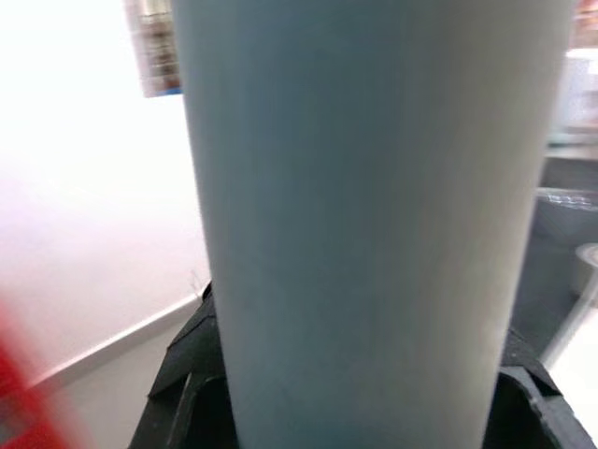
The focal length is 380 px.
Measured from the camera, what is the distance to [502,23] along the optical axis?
3.7 centimetres

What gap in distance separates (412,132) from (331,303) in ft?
0.076

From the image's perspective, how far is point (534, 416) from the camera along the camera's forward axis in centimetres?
6.0

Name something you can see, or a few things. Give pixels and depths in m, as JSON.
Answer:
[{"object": "leg", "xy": [374, 225], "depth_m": 0.043}]

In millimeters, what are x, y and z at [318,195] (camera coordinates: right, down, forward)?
(2, -3, 43)

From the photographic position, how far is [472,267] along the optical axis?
48 millimetres

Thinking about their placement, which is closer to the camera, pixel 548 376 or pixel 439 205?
pixel 439 205

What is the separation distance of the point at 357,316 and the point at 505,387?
0.035m

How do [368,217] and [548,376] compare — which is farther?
[548,376]

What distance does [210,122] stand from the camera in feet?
0.147

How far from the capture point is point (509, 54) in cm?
3.9

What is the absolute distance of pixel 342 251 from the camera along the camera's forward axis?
0.045 meters

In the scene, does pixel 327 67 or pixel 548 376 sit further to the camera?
pixel 548 376

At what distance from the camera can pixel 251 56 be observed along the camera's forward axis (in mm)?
39

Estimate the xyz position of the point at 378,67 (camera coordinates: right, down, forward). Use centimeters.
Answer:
(0.8, -1.5, 3.7)

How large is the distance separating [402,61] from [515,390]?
0.057 m

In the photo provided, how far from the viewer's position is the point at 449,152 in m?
0.041
